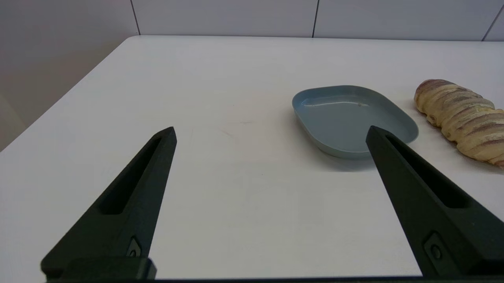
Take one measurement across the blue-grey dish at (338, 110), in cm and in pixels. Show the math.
True span ≈ 12.6 cm
Edges: (303, 126), (410, 117)
Span in the image = √((410 - 303)² + (126 - 117)²) = 107 px
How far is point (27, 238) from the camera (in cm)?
20.7
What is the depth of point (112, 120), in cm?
33.4
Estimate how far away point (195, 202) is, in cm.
23.7
